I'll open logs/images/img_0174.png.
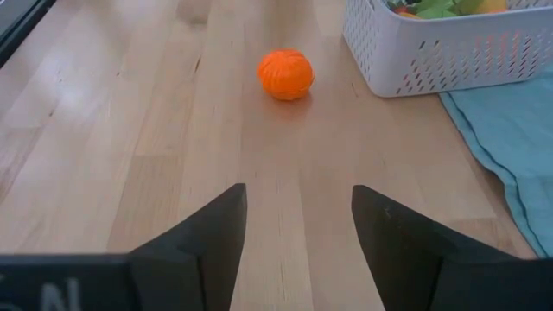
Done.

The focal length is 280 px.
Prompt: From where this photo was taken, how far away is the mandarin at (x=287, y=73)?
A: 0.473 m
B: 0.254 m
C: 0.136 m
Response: B: 0.254 m

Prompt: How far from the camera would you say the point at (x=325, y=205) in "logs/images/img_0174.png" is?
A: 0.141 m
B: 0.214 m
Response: B: 0.214 m

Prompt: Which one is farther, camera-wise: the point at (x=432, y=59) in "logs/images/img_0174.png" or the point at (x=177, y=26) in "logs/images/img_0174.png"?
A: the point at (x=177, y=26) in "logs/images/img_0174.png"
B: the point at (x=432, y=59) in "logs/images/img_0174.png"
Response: A: the point at (x=177, y=26) in "logs/images/img_0174.png"

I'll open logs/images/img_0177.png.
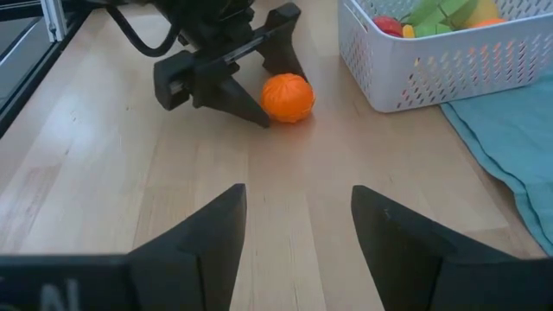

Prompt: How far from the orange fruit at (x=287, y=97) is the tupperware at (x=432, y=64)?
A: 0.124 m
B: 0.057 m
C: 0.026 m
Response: A: 0.124 m

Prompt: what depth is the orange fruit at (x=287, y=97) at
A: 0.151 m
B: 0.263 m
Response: B: 0.263 m

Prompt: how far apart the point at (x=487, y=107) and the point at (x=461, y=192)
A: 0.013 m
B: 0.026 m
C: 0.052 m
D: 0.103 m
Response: D: 0.103 m

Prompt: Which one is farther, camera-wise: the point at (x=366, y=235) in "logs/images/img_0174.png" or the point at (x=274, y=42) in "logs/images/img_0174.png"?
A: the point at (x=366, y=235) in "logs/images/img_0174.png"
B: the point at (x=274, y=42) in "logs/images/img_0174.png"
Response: B: the point at (x=274, y=42) in "logs/images/img_0174.png"

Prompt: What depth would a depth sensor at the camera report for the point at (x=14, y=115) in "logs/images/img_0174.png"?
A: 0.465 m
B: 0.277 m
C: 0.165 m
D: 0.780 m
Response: B: 0.277 m

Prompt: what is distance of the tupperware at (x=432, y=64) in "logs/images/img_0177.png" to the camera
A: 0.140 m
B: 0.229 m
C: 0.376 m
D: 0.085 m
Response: B: 0.229 m

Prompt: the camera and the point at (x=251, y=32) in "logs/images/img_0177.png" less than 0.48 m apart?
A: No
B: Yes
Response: B: Yes

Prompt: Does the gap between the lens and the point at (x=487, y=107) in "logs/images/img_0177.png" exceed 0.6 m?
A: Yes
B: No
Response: B: No

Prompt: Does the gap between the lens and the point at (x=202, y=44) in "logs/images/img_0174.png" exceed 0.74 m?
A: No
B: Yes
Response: A: No

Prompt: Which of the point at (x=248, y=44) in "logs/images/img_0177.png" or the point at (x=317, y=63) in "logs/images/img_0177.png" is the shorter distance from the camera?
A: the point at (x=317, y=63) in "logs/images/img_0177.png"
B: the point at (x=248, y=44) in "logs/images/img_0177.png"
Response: B: the point at (x=248, y=44) in "logs/images/img_0177.png"

